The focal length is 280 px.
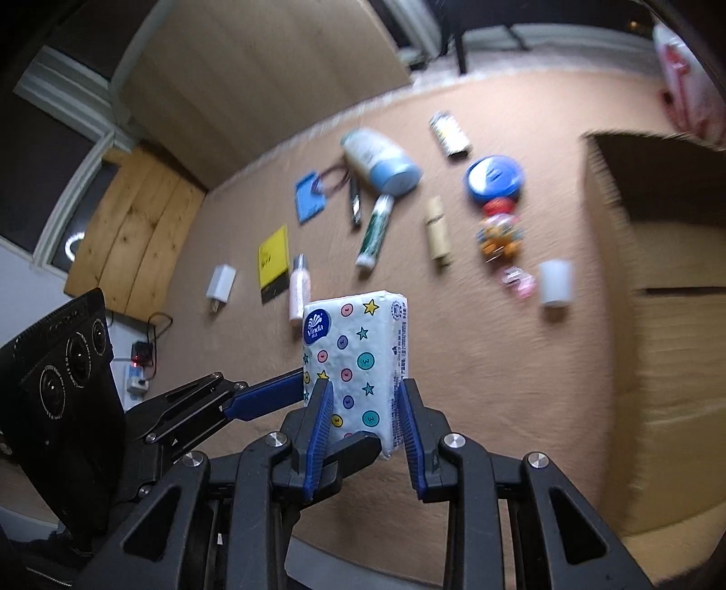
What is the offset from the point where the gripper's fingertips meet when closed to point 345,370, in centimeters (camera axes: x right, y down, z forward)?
(-0.9, -1.2, -1.0)

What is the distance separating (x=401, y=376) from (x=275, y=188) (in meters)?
0.379

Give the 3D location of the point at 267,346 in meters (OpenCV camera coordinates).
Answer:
(-0.101, 0.033, 0.278)

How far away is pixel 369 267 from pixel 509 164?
149 millimetres

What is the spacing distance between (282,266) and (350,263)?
94 millimetres

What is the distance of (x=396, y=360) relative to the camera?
0.388 ft

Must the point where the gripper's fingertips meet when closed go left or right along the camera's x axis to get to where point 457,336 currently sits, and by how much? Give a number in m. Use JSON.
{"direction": "right", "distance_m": 0.062}

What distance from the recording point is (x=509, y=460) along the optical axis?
0.227ft

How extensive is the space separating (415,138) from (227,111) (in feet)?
1.302

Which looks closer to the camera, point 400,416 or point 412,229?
point 400,416

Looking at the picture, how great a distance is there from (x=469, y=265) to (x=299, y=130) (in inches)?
17.03

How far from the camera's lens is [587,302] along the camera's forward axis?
139mm

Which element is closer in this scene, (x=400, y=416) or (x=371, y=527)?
(x=400, y=416)

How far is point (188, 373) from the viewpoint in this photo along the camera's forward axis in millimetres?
362

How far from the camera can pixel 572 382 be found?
0.432 feet

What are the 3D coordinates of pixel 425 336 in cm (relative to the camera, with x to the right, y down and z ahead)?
(4.3, 1.5, 19.4)

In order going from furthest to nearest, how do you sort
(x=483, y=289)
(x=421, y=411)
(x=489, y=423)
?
1. (x=483, y=289)
2. (x=489, y=423)
3. (x=421, y=411)

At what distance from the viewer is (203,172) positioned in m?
0.537

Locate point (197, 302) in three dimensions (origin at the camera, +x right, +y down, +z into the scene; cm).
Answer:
(-27.9, -2.1, 41.0)

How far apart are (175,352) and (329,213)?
0.363 meters

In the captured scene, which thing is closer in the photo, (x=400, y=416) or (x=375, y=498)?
(x=400, y=416)

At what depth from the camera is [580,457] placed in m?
0.113

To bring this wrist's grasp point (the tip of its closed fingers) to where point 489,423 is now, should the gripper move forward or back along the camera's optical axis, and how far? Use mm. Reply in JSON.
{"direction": "forward", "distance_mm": 23}

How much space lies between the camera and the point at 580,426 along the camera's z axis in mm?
120

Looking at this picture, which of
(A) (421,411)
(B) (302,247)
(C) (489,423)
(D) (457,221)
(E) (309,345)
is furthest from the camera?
(B) (302,247)

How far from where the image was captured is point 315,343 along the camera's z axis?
0.424ft

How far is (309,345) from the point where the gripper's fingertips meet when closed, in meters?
0.035
